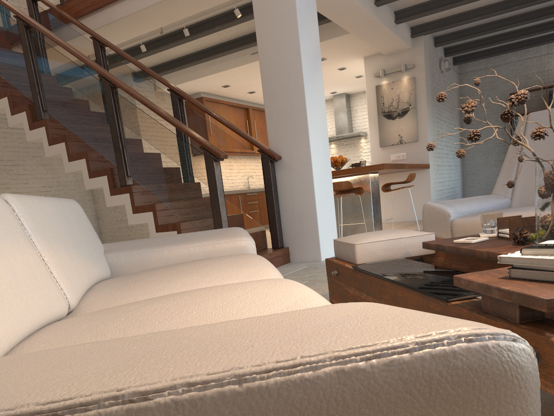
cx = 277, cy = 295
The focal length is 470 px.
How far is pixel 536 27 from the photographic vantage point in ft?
26.7

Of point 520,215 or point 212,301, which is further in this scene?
point 520,215

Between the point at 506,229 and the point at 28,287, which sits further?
the point at 506,229

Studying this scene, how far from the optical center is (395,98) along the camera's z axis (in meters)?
7.88

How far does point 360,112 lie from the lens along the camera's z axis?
10927 mm

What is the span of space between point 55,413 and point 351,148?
11640mm

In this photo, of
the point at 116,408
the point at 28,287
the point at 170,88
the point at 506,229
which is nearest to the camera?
the point at 116,408

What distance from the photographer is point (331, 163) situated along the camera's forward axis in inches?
258

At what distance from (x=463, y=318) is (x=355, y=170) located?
503 cm

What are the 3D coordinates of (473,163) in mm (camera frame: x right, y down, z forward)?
(4398, -2964, 10547)

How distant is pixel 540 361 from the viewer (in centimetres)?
99

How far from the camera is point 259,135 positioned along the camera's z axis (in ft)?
35.5

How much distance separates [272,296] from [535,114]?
284 centimetres

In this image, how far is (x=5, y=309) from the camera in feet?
3.25

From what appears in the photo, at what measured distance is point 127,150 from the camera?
4281mm

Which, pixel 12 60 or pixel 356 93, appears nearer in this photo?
pixel 12 60

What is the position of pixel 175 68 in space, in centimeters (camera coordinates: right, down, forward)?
(-166, -369, 767)

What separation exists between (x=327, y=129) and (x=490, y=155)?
714cm

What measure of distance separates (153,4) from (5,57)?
1.64m

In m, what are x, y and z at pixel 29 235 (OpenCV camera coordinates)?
(-0.72, -0.18, 1.37)

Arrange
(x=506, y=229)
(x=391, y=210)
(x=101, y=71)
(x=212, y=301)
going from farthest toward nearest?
(x=391, y=210) > (x=101, y=71) > (x=506, y=229) > (x=212, y=301)

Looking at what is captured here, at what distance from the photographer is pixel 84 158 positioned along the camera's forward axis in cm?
452

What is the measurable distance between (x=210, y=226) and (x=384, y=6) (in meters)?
4.49
